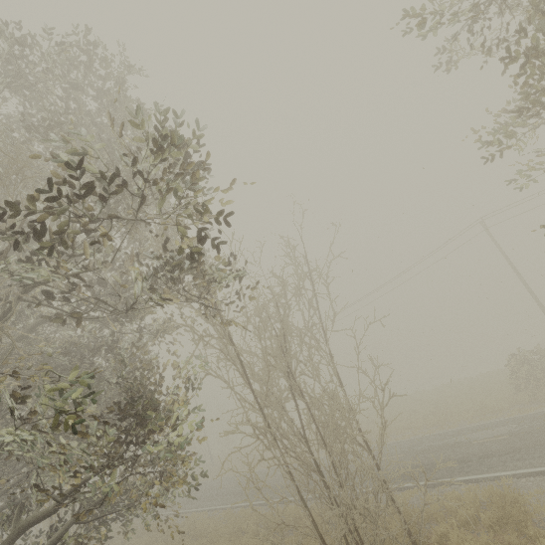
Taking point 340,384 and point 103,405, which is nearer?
point 103,405

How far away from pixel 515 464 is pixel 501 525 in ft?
12.5

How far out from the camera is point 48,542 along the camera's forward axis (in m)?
6.93

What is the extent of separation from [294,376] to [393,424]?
69.8 ft

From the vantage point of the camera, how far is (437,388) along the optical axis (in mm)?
34827

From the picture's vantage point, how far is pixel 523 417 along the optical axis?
53.7 ft

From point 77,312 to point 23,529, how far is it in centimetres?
518

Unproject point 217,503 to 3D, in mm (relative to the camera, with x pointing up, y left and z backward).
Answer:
(-16467, 3972, -21807)

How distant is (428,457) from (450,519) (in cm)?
601

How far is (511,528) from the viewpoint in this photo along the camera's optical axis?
8422 millimetres

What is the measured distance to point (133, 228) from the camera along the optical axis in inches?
322

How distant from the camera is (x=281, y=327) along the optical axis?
32.6 feet

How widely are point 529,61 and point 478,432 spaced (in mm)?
17069

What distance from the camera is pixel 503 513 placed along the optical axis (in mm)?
8899

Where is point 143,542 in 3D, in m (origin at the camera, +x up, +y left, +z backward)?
(-16.77, 8.02, -18.72)

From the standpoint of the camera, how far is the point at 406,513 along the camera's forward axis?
34.5 feet

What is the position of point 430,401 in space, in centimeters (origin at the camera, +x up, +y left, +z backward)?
(-1162, -1403, -2876)

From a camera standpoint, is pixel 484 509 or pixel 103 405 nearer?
pixel 103 405

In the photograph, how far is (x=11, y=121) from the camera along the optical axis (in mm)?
9185

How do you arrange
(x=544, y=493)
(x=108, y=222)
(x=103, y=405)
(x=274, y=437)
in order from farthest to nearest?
(x=544, y=493), (x=103, y=405), (x=274, y=437), (x=108, y=222)

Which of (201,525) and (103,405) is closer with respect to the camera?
(103,405)

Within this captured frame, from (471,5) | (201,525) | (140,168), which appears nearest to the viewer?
(140,168)
